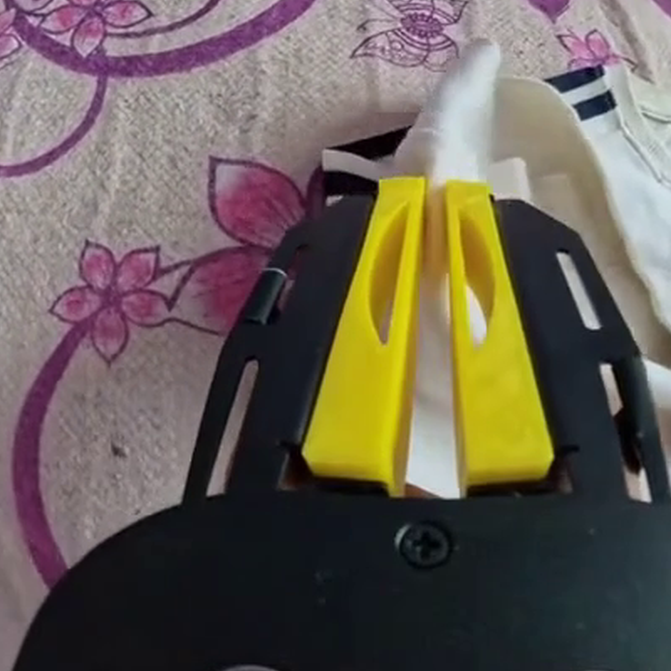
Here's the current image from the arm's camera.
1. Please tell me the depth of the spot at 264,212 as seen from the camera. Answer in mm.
The spot at 264,212 sits about 226 millimetres away.
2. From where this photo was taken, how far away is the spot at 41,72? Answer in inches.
Roughly 8.9 inches.
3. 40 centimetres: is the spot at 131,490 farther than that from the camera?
Nope
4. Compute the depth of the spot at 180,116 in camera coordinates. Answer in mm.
Somewhere near 230 millimetres.
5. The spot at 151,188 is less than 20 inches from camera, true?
Yep
